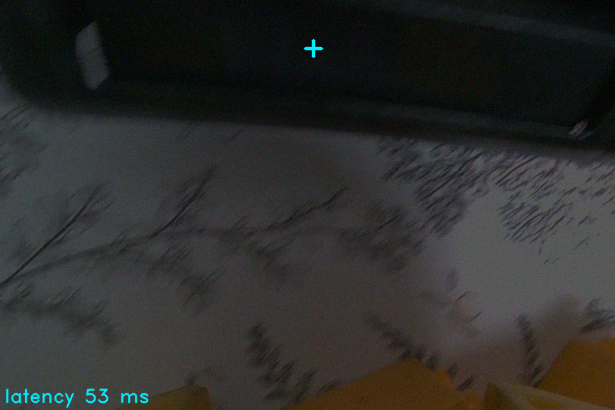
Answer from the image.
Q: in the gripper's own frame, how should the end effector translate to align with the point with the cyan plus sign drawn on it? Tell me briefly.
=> The move is 0.006 metres left and 0.070 metres up.
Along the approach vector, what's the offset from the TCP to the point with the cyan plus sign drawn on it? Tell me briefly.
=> 0.009 metres forward.
